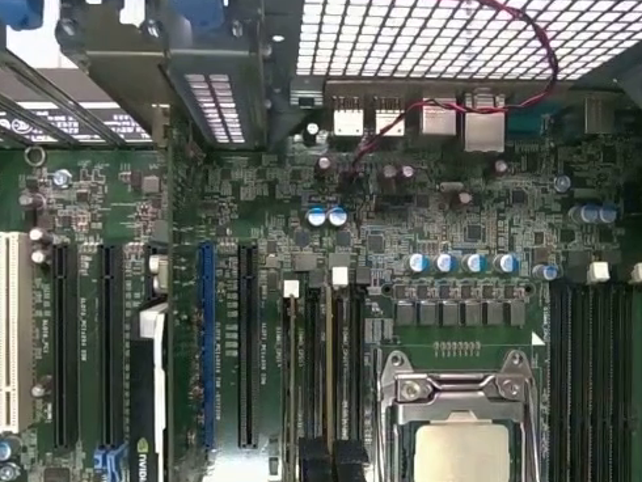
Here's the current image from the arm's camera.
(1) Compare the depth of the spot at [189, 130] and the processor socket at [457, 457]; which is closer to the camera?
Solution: spot at [189, 130]
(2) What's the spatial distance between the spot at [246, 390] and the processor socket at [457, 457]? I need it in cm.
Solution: 10
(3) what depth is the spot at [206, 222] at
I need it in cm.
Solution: 23
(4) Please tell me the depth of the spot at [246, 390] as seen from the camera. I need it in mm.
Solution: 230
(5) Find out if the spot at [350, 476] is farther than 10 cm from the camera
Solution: yes
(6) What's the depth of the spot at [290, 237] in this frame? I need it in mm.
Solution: 237
